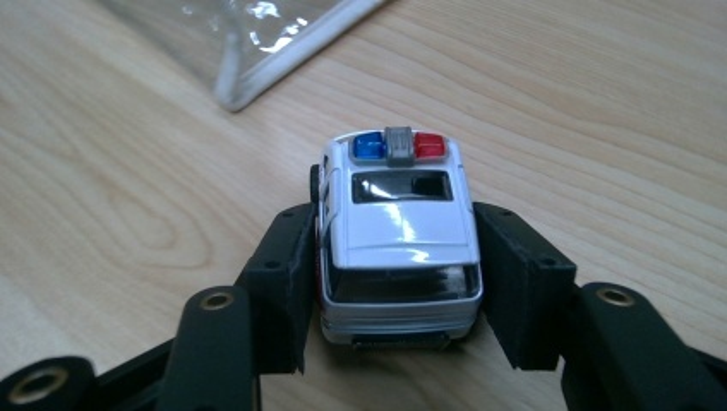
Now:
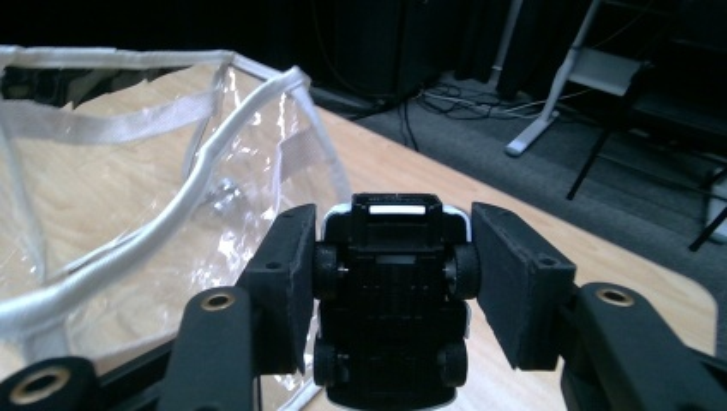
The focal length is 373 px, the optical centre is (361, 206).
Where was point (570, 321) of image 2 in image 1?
on the gripper
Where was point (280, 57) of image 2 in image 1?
out of view
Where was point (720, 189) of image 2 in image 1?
out of view
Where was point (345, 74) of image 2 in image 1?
out of view
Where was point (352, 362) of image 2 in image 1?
moved
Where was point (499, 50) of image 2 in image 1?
out of view
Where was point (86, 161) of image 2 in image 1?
out of view
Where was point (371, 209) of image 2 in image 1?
moved
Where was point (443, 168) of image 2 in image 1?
out of view
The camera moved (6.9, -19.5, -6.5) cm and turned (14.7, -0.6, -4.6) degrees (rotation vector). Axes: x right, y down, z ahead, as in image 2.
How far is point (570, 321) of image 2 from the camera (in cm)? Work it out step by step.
Match in image 1: it moves with the camera, so can't triangulate
Depth by eye ≈ 6.6 cm
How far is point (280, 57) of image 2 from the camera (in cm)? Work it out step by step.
Match in image 1: out of view, so can't triangulate
Depth by eye ≈ 161.3 cm
